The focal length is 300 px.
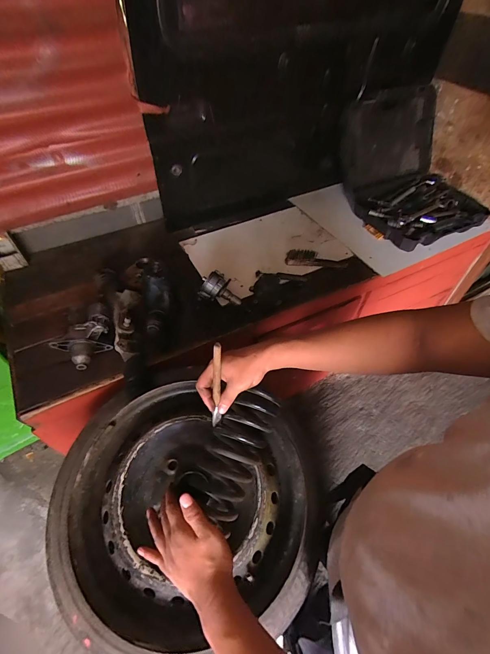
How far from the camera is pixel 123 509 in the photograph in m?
0.492

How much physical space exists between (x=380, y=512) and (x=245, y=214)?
1.067m

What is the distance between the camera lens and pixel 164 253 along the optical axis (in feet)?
3.248

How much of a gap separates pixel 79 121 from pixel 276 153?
2.034ft

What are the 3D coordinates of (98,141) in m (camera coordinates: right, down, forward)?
(-0.415, -0.526, 0.866)

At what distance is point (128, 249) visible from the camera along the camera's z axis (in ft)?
3.210

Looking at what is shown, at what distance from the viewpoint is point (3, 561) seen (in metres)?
1.138

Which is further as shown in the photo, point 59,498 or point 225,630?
point 59,498

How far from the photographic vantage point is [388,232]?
43.50 inches

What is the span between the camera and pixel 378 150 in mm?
1152

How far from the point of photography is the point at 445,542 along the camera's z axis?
22.8cm

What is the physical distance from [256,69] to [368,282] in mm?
693

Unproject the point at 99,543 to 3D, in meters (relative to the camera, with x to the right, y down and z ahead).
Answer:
(-0.233, 0.347, 0.489)

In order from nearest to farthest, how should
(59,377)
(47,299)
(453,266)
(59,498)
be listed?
(59,498)
(59,377)
(47,299)
(453,266)

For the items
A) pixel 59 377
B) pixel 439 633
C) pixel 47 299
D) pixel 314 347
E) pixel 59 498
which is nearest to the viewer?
pixel 439 633

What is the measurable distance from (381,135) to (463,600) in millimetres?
1335

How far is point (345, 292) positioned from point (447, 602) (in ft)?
2.872

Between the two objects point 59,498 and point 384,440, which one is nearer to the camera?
point 59,498

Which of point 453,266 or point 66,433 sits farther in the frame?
point 453,266

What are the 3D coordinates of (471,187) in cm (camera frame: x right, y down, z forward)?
(89.4, -54.9, 120.3)

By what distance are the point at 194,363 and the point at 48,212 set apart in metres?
0.672

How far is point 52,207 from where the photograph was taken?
0.939 metres

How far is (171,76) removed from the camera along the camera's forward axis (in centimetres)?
82.1
